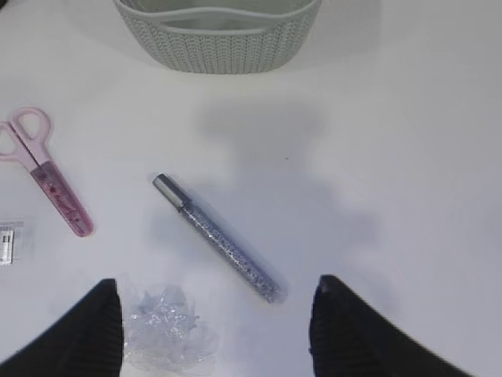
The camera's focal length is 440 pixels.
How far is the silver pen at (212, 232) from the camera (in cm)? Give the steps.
Physical size ≈ 13.1 cm
Endpoints: (156, 176), (279, 300)
Apparent size = √((279 − 156)² + (300 − 176)²) = 175 px
Distance = focal length × physical size ÷ apparent size = 440 × 13.1 ÷ 175 = 32.9 cm
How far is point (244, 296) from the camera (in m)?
0.324
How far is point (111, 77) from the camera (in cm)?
37.6
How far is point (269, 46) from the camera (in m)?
0.311
